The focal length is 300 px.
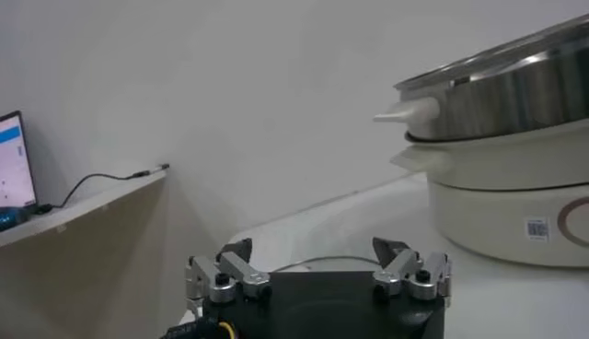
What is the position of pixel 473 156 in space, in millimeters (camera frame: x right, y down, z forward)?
(179, -16, 306)

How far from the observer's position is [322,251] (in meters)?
0.506

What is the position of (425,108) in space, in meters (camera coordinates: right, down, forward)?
(0.136, -0.068, 0.320)

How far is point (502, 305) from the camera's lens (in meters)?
0.276

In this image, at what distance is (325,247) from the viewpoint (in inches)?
20.48

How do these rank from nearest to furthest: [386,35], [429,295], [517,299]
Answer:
[429,295] → [517,299] → [386,35]

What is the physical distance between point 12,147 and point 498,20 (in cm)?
116.3

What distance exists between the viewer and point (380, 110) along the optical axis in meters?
0.690

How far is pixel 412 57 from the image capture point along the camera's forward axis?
2.167ft

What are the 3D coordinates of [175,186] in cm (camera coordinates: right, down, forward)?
(-31.0, 3.6, 76.7)

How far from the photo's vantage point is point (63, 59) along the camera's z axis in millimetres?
717

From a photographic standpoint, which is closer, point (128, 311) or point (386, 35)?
point (386, 35)

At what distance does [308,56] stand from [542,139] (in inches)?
20.11

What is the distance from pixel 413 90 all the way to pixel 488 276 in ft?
0.714

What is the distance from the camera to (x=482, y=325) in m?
0.264

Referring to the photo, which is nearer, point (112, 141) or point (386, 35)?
point (386, 35)

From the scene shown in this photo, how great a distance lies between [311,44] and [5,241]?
0.639 m

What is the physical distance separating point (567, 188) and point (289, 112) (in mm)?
534

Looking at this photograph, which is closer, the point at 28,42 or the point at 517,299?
the point at 517,299

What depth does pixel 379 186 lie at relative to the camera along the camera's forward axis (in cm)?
71.3

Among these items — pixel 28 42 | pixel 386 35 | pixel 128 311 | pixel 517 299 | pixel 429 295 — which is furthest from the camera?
pixel 128 311

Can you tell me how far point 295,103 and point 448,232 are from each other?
0.441 m

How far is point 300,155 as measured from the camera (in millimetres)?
726
